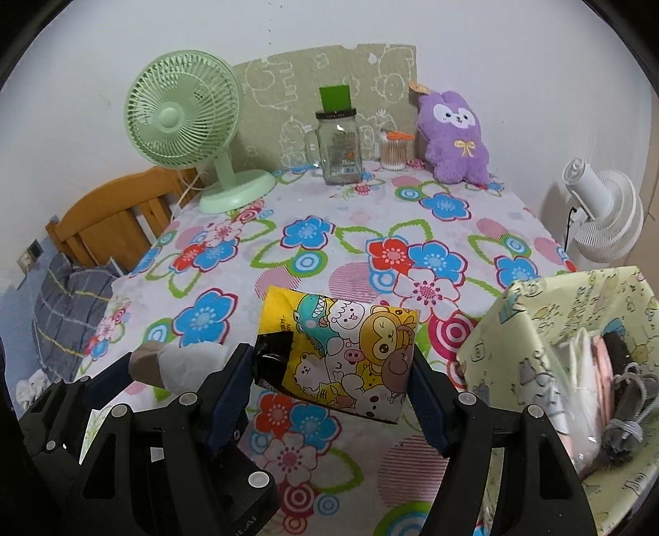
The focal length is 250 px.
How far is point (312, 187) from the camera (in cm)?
45.9
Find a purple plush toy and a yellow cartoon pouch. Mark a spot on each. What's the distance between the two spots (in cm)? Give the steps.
Purple plush toy: pixel (456, 151), depth ≈ 37.6 cm
Yellow cartoon pouch: pixel (349, 361), depth ≈ 9.8 cm
Offset across the image ≈ 35.4 cm
Depth offset = 37.6 - 9.8 = 27.8 cm
Straight-line distance = √(offset across the image² + depth offset²) = √(35.4² + 27.8²) = 45.0 cm
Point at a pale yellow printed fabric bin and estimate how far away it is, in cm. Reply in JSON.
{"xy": [538, 313], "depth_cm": 12.2}
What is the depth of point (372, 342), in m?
0.10
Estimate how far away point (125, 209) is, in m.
0.59
